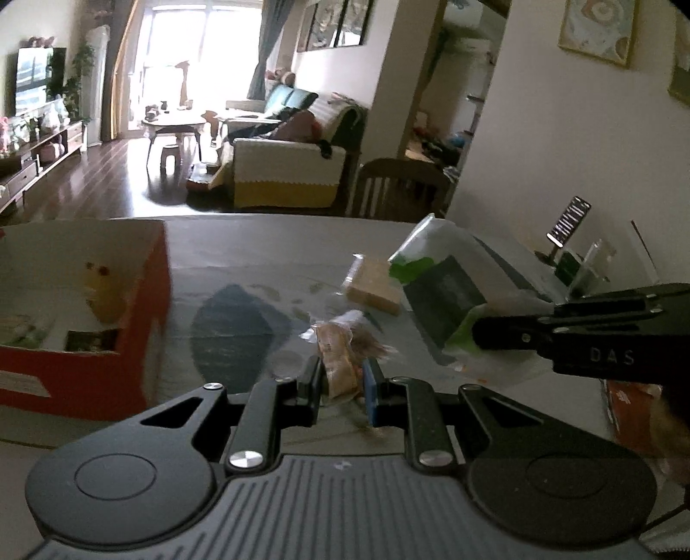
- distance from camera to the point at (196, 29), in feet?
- 9.6 feet.
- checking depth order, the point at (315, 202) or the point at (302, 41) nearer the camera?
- The point at (315, 202).
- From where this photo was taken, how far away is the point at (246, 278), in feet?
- 1.5 feet.
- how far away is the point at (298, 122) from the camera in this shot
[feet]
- 6.0 feet.
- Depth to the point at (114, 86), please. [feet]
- 9.4 feet.
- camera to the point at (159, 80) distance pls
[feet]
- 10.5 feet.
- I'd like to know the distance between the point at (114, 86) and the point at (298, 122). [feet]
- 11.1 feet.
